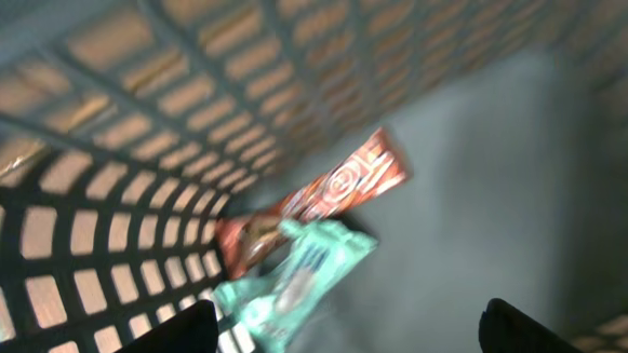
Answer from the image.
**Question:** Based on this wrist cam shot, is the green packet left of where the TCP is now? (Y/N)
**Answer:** Y

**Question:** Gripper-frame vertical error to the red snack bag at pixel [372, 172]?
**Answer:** 0.040 metres down

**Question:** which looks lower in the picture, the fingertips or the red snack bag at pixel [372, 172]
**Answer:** the fingertips

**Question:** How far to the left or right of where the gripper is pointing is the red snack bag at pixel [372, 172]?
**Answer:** 0.020 metres to the right

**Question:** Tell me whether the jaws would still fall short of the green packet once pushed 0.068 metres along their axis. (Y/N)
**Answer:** Y

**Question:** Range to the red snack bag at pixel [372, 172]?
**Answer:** 0.294 metres

